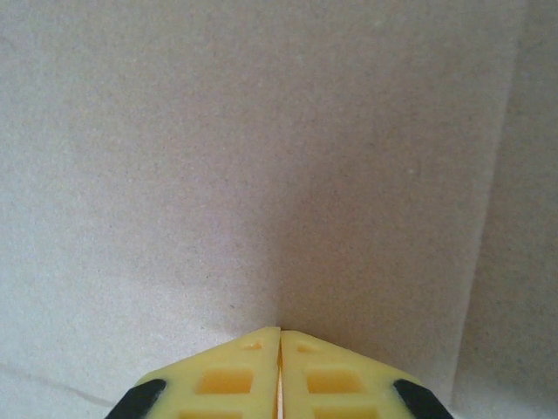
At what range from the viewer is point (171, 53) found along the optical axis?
77mm

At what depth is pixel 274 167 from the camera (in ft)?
0.258

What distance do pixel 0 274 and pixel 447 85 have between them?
6.52 inches

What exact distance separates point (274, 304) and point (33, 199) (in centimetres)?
8.7

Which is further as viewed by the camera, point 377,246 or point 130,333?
point 130,333

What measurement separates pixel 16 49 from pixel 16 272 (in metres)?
0.083

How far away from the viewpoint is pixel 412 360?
0.274 feet

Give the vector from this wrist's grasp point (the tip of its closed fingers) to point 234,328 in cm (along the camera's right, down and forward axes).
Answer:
(-1.4, -0.2, 0.8)

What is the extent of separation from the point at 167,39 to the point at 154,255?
0.192 feet

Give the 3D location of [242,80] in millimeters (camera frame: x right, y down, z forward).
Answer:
(-8, -28, 74)

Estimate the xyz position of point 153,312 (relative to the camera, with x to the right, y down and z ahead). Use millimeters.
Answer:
(-40, 32, 111)

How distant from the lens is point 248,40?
71 millimetres

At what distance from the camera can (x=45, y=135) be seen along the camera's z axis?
10.0 cm

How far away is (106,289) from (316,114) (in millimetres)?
92

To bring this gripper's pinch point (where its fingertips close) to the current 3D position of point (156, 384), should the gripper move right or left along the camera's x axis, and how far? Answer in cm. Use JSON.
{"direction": "left", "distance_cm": 2.3}

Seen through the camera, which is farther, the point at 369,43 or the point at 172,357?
the point at 172,357

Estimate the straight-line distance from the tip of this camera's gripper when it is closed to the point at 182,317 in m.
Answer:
0.034

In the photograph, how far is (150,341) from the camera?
11.7 cm

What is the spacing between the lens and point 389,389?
0.199ft

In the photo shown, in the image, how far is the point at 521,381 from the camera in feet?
0.249

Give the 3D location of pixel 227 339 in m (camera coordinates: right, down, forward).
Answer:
(-0.016, 0.038, 0.104)

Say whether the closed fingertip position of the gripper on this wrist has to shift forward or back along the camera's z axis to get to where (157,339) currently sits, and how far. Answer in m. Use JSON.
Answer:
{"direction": "forward", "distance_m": 0.022}

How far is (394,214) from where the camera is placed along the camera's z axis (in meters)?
0.073

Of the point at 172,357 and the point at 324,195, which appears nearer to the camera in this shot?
the point at 324,195
